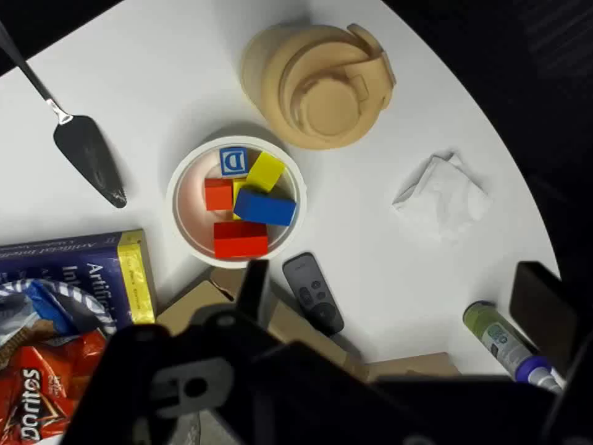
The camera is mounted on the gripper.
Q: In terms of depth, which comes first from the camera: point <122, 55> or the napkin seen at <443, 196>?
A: Point <122, 55>.
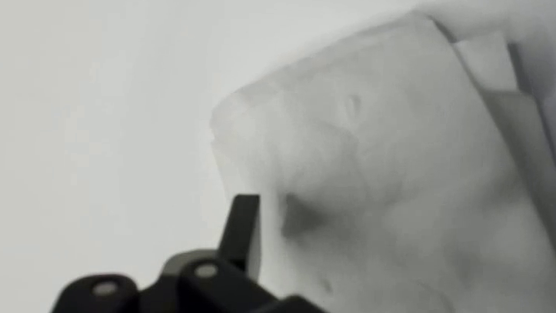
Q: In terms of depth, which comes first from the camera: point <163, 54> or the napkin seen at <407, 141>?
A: The napkin seen at <407, 141>.
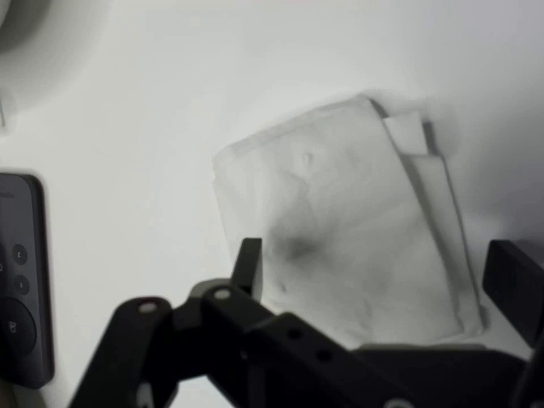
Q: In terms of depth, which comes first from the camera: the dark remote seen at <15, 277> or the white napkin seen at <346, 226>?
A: The white napkin.
